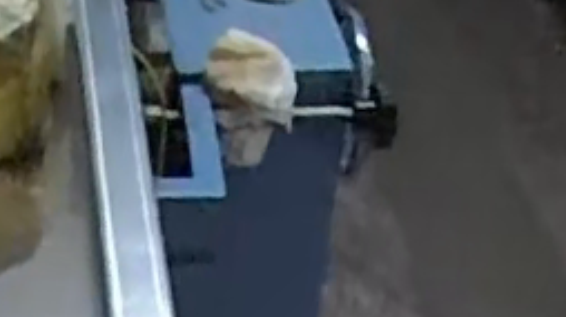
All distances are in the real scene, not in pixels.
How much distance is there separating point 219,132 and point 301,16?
180mm

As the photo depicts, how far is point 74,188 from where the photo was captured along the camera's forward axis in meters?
0.80

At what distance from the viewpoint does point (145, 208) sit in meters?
0.68

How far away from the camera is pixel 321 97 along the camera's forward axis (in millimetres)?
1142

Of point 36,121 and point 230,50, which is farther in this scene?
point 230,50

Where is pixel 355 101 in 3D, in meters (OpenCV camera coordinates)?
(0.067, -0.053, 1.164)

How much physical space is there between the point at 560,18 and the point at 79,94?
1855 mm

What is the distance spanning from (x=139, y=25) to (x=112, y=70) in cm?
30.9

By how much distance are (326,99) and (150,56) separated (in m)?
0.17

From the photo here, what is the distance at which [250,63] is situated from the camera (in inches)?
43.02

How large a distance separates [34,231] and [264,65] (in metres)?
0.34

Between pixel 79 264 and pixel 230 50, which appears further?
pixel 230 50

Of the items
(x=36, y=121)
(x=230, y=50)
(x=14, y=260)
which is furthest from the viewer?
(x=230, y=50)

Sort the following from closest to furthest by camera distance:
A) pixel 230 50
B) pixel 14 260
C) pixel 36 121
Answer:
pixel 36 121, pixel 14 260, pixel 230 50

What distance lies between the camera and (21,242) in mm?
827

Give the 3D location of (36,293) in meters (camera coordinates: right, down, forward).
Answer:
(-0.173, 0.095, 0.873)

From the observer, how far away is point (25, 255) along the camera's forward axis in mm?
843

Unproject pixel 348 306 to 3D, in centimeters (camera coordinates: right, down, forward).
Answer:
(10.2, 23.1, 194.8)

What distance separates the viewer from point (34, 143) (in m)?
0.77

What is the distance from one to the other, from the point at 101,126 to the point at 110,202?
62 millimetres

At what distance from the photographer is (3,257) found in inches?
33.04

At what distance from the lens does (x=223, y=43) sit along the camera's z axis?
1.09 m
